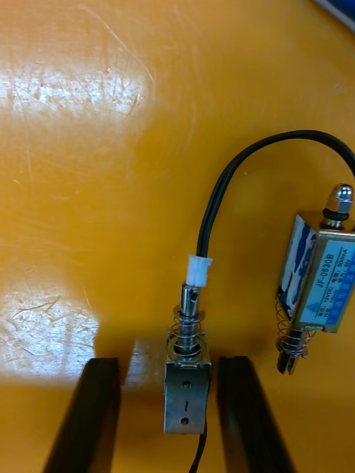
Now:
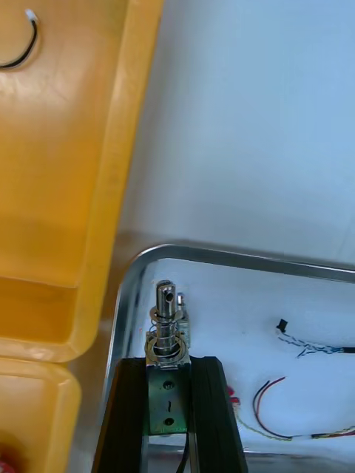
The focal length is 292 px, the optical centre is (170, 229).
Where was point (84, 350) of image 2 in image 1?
out of view
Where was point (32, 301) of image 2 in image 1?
out of view
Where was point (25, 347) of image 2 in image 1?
out of view
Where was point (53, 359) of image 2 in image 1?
out of view
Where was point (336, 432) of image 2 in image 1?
out of view
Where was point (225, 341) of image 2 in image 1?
out of view
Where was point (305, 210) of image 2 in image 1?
out of view
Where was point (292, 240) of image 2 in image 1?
out of view
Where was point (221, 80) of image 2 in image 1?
out of view
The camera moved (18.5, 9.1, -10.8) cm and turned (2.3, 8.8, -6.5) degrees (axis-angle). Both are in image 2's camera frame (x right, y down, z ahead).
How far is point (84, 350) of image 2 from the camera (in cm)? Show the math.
Same point in image 1: out of view, so can't triangulate
Depth ≈ 19.2 cm
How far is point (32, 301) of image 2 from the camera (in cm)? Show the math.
Same point in image 1: out of view, so can't triangulate
Depth ≈ 22.3 cm
